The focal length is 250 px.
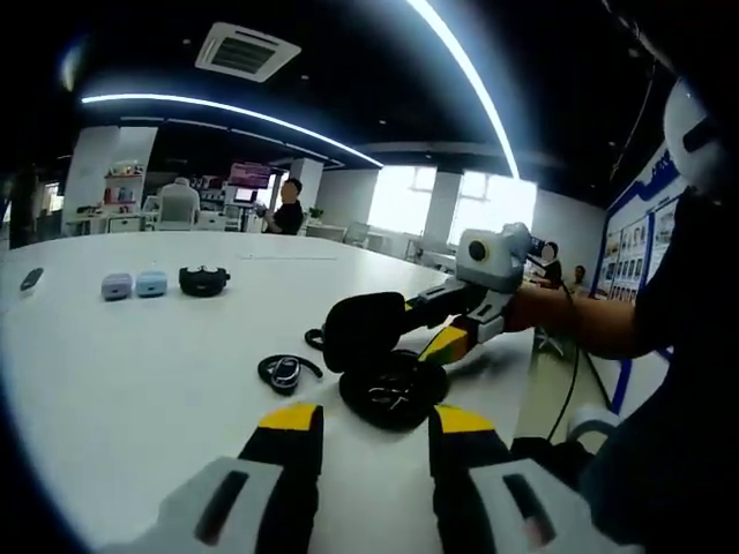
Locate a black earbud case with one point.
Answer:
(387, 367)

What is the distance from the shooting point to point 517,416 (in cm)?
15.9

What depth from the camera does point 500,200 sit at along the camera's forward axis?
407.6 centimetres

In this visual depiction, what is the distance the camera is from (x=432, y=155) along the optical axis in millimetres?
4532

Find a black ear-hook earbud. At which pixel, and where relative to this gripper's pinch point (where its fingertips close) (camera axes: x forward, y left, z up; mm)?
(284, 371), offset (33, 61, -6)

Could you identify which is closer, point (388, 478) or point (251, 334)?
point (388, 478)

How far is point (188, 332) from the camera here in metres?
0.175

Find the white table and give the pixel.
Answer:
[127,358]

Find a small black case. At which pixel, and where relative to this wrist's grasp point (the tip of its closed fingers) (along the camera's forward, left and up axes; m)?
[203, 281], offset (0.129, 0.214, 0.064)

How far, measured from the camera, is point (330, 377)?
0.583 ft

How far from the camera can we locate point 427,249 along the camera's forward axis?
5005 mm

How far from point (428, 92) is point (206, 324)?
341.0 centimetres

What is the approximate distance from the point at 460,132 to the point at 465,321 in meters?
4.134

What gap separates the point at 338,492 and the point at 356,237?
3.806 metres

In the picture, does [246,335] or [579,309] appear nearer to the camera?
[246,335]

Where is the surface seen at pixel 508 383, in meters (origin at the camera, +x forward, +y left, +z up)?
(0.211, -0.138, -0.095)

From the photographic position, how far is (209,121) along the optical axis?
3087 mm

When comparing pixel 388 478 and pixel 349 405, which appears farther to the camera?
pixel 349 405

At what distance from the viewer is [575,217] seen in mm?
3196

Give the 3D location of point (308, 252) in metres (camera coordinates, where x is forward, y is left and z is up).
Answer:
(0.762, 0.213, 0.127)

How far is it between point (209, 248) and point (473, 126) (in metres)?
3.834
